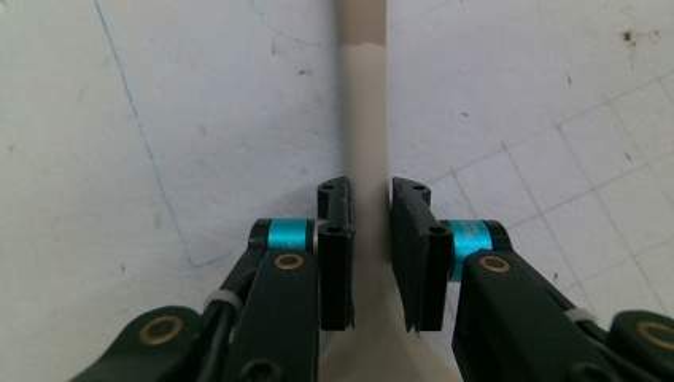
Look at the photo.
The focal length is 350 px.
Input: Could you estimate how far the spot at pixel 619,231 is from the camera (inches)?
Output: approximately 4.4 inches
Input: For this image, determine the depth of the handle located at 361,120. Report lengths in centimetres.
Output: approximately 10.3 centimetres
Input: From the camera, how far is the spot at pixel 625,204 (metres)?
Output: approximately 0.113 metres
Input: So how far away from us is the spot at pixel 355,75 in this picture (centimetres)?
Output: approximately 10.2 centimetres
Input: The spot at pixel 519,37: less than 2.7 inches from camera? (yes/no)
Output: no
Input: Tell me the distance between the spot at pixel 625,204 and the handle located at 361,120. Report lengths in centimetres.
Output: approximately 9.2 centimetres
